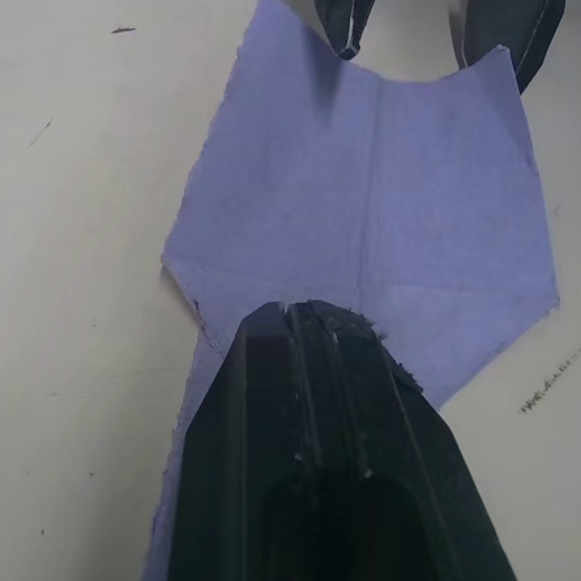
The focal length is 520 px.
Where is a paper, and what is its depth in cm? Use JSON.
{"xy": [347, 187], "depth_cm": 11.9}
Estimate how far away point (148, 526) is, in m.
0.093
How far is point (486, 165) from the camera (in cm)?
12.3
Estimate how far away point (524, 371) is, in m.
0.101
